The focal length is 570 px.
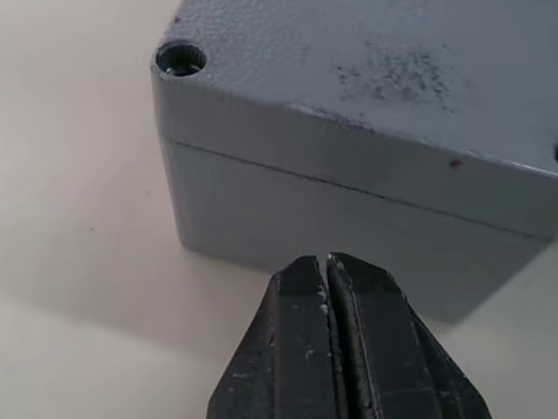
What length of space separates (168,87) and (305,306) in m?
0.035

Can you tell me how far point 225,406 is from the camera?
0.060m

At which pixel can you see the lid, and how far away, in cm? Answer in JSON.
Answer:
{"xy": [413, 26], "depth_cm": 8.9}

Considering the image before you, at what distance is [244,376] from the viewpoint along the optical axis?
63mm

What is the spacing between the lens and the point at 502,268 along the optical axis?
0.309 feet

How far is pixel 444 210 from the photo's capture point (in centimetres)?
8.6

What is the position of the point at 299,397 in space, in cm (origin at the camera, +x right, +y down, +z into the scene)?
(0.2, 1.9, 5.8)

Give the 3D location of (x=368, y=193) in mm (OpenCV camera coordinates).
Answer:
(14, -2, 87)

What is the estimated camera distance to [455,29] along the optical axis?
0.295 feet

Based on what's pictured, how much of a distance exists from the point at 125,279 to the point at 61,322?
0.015m

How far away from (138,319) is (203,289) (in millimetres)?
14

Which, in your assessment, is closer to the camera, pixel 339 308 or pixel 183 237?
pixel 339 308

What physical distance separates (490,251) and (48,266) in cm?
8.3

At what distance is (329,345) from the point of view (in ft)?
0.219

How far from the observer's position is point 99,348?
106 mm

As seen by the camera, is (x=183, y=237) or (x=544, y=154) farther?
(x=183, y=237)

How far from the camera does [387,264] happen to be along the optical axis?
101mm
